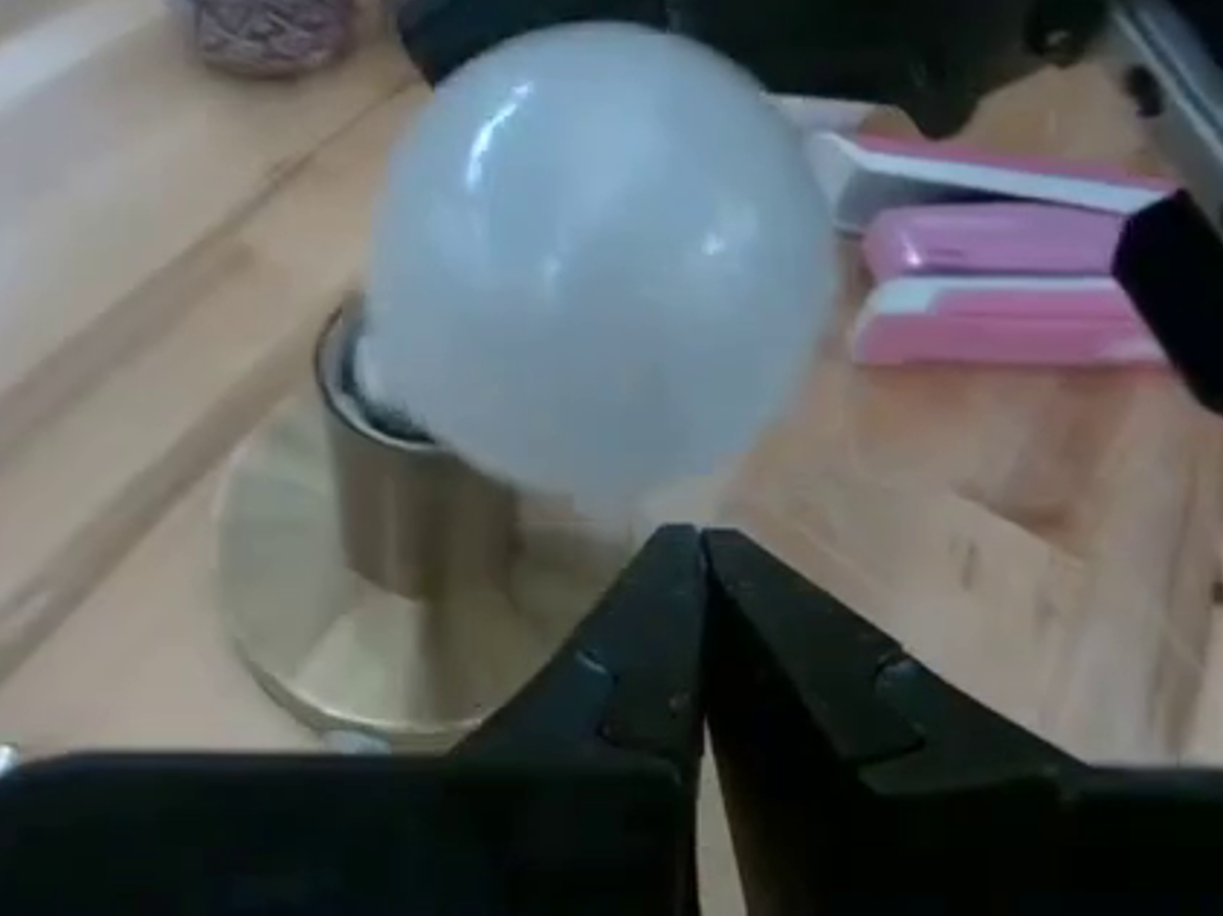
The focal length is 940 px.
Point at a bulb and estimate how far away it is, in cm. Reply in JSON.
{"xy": [604, 265], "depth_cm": 10.1}
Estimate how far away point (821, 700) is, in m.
0.065
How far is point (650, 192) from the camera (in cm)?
10.2
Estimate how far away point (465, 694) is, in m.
0.198
